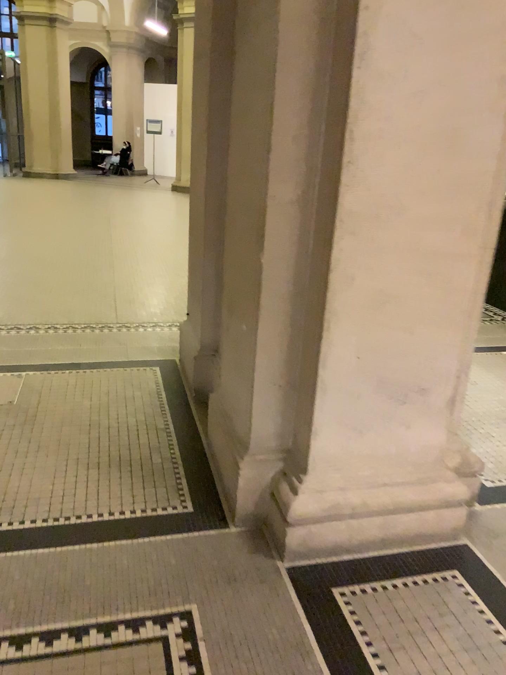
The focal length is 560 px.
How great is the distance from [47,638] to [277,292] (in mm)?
1235

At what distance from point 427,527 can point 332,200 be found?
1.25 meters

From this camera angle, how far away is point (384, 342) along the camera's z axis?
1.87m

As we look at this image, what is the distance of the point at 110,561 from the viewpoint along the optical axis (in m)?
1.88

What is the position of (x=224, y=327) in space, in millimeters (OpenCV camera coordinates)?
(-118, -13, 2359)

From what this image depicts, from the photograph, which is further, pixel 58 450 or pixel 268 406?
pixel 58 450

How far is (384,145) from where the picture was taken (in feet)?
5.38

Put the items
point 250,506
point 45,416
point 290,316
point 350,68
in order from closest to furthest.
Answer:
point 350,68
point 290,316
point 250,506
point 45,416

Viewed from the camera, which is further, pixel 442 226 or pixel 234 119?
pixel 234 119

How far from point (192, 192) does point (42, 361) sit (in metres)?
1.42

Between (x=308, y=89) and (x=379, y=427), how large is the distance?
114cm

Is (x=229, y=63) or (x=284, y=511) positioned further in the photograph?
(x=229, y=63)

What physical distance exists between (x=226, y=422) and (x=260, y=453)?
1.03 feet

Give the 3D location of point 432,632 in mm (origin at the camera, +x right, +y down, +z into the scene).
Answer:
(545, 915, 1695)

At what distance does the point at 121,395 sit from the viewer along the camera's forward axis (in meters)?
3.09

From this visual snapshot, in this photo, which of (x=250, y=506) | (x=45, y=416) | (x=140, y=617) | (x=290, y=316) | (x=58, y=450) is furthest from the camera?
(x=45, y=416)

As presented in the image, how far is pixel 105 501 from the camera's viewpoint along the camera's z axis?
2191 millimetres

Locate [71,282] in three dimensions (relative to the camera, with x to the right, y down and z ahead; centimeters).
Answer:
(-159, -42, 493)

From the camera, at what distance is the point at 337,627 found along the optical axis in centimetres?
169

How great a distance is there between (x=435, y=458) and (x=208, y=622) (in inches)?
38.5

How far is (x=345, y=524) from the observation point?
6.47ft

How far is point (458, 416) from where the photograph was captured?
3.03m

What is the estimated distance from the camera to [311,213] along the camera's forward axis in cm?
184
